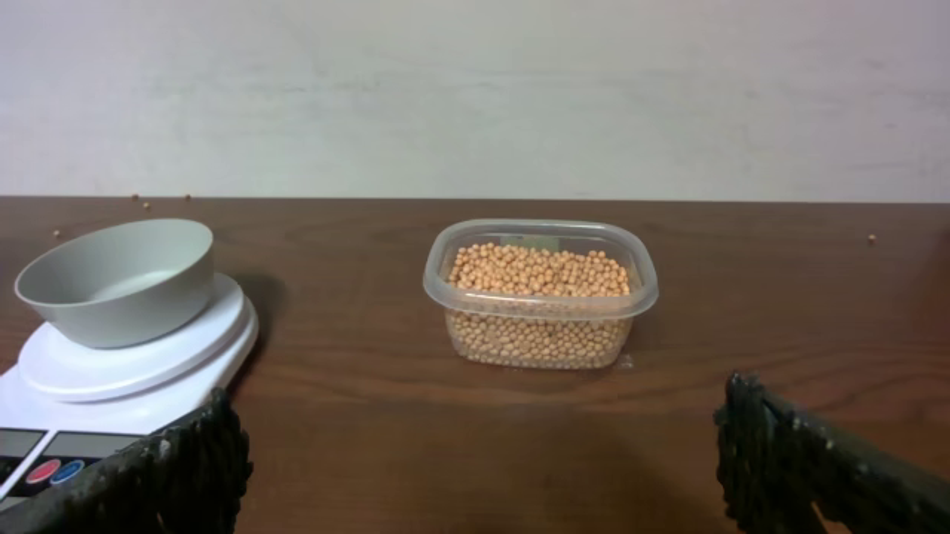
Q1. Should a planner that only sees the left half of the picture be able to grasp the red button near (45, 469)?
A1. Yes

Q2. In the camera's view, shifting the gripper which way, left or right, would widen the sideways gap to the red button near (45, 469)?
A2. Right

